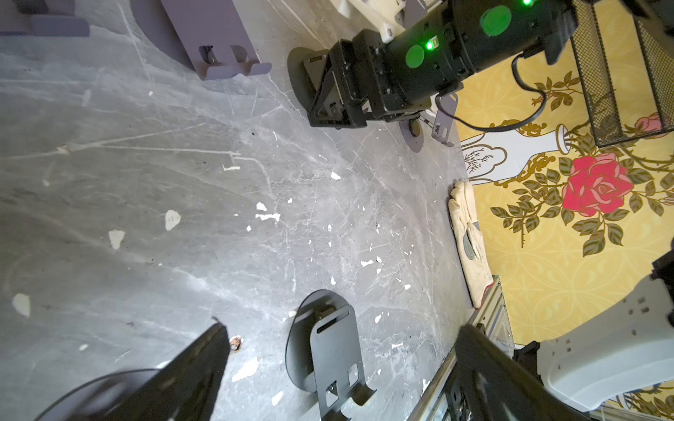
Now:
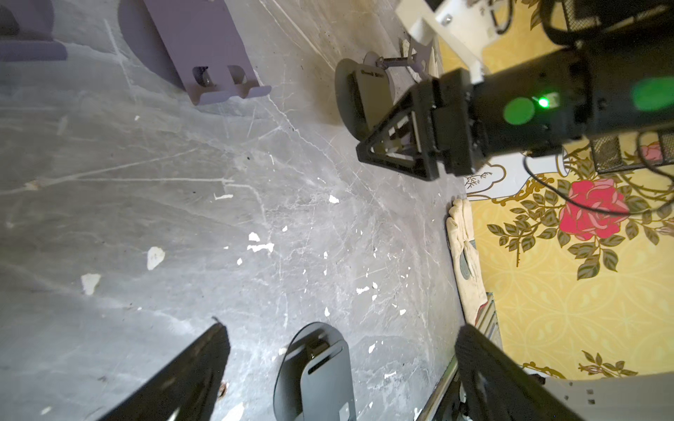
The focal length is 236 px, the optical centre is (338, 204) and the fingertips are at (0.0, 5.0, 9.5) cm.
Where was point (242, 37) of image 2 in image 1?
[243, 23]
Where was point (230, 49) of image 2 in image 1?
[232, 29]
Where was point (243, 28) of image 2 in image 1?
[244, 14]
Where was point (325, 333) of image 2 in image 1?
[332, 300]
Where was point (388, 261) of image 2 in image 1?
[391, 237]
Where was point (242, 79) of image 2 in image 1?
[244, 58]
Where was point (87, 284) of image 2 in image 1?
[113, 239]
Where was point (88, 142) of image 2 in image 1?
[109, 113]
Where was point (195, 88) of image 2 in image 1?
[201, 64]
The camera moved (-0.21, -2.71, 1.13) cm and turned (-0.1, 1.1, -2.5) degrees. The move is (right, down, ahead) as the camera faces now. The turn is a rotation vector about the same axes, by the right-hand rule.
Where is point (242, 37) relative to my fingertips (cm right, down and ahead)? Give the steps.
In image 1: (243, 23)
Lens distortion: small
Without the rotation = (243, 23) rotated by (0.1, -1.1, 2.5) degrees = (246, 17)
Parallax in y = 17 - 37 = -20 px
Pixels from centre = 17 - 204 = -187 px
Depth = (focal length * move down - pixels from centre * move ahead) / parallax = (236 * (-2.71) - (-187) * 1.13) / (-20) = (-639.56 - (-211.31)) / (-20) = -428.25 / (-20) = 21.4 cm
Right of the camera ~ -8.7 cm
Down from the camera ~ -14.2 cm
Offset = (right, down, depth) - fingertips = (-8.7, -14.2, 21.4) - (0.0, 5.0, 9.5) = (-8.7, -19.2, 11.9) cm
If I closed now, would that point be between the fingertips? no
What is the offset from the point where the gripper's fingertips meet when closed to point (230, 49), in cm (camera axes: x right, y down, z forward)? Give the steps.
In image 1: (232, 29)
Lens distortion: small, but non-square pixels can throw off triangulation
Depth by eye ~ 18.6 cm
Right of the camera ~ -8.6 cm
Down from the camera ~ -11.5 cm
Offset = (right, down, depth) - fingertips = (-8.6, -11.5, 18.6) - (0.0, 5.0, 9.5) = (-8.6, -16.5, 9.1) cm
If I closed now, would that point be between the fingertips? no
